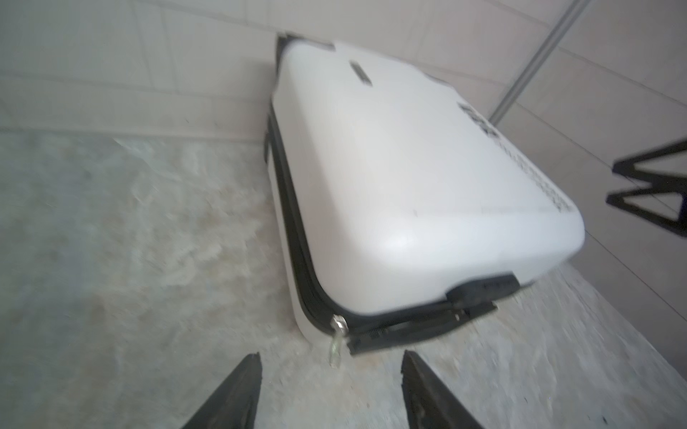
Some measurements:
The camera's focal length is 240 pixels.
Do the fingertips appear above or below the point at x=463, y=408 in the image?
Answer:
above
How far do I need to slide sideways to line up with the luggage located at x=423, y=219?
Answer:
right by 64 millimetres
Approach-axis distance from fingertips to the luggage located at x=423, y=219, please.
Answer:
88 millimetres
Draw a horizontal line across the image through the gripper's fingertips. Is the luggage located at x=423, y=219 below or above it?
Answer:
above
